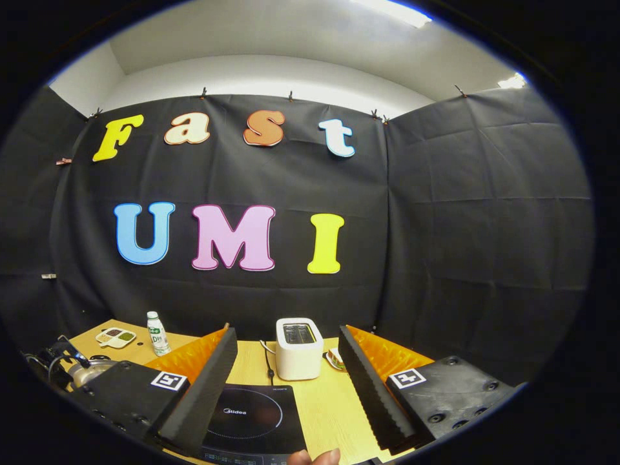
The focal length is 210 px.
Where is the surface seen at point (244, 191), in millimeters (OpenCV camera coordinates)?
(-309, -225, 941)

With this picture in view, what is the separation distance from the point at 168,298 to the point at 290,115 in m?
1.32

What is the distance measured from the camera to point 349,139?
1.17m

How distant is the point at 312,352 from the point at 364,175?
1.04 metres

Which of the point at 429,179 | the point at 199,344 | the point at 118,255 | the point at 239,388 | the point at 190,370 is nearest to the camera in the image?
the point at 190,370

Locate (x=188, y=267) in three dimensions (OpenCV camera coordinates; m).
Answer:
(-0.549, 0.181, 0.817)

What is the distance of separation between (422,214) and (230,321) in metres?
1.12

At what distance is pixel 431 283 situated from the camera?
83.4 cm

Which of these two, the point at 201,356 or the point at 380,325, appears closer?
the point at 201,356

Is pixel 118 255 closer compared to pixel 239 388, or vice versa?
pixel 239 388

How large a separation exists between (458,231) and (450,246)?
8.4cm

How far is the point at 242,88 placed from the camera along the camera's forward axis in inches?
42.52

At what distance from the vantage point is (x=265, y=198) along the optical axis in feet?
3.18

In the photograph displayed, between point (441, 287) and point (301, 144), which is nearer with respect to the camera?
point (441, 287)

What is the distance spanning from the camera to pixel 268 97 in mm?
1048

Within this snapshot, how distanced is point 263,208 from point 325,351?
75.1 centimetres

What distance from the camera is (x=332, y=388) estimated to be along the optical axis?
432 mm

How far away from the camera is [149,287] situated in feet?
2.37

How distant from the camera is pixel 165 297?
0.75 m

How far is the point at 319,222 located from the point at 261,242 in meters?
0.30

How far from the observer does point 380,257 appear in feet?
3.61

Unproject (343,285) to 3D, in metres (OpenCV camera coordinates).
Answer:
(0.174, 0.301, 1.020)

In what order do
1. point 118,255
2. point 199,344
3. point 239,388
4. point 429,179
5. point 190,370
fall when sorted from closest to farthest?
point 190,370 → point 199,344 → point 239,388 → point 118,255 → point 429,179
